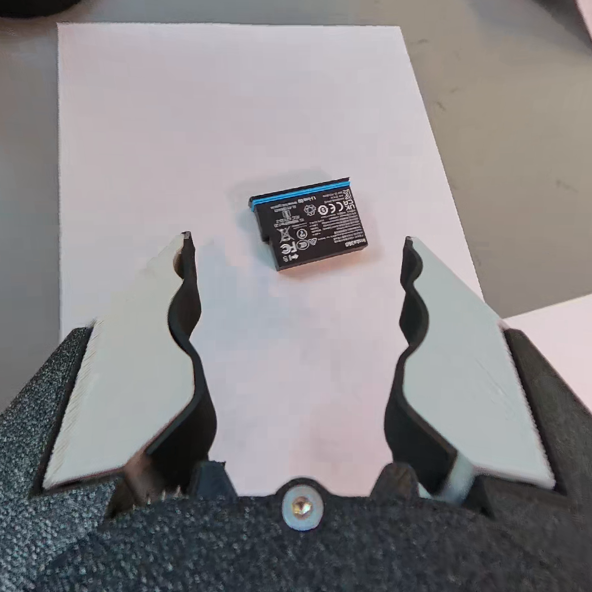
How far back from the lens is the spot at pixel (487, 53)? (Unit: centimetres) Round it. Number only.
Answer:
25
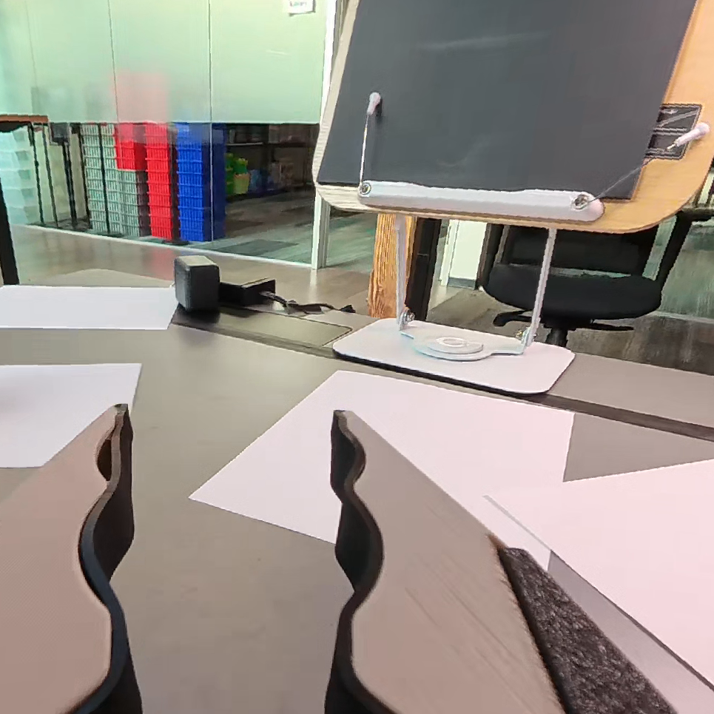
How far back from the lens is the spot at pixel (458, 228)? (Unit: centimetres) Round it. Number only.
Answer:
416
